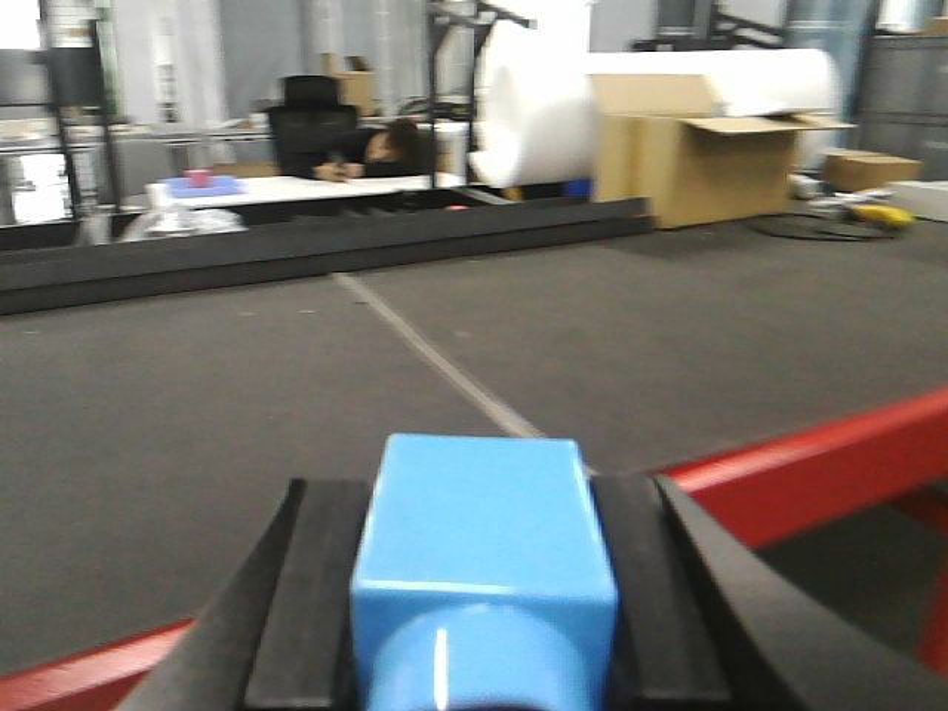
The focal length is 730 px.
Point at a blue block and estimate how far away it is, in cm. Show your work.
Location: (482, 517)
Edge pixels: (353, 572), (613, 572)
Apparent size = 613 − 353 = 260 px
True size ≈ 3.0 cm
Distance from the camera = focal length × true size ÷ apparent size = 730 × 3.0 ÷ 260 = 8.4 cm
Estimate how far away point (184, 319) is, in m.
1.154
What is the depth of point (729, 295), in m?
1.187
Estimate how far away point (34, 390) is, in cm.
90.0
